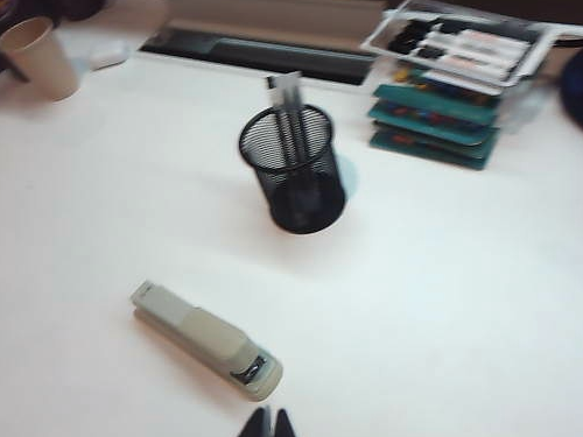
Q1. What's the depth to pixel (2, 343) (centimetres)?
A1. 54 cm.

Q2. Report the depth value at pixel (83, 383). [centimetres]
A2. 49 cm.

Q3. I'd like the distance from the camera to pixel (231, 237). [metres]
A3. 0.55 m.

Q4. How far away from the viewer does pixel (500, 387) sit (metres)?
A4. 0.40 m.

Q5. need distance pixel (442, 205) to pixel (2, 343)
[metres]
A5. 0.45 m.

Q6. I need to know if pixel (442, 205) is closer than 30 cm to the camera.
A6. No.

